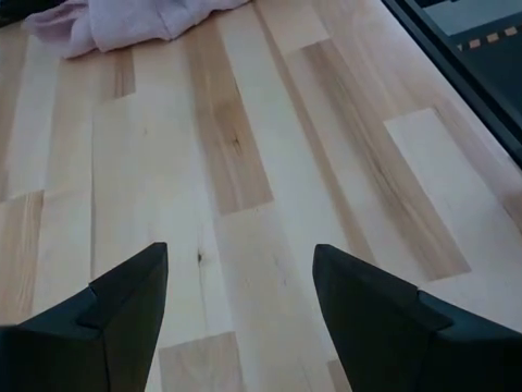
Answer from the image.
Prompt: how should the end effector move to reach the pink cloth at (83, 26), relative to itself
(in centimeters) Reply in plain English.
Response: Looks like 14.7 centimetres to the left, 10.1 centimetres up and 31.5 centimetres forward.

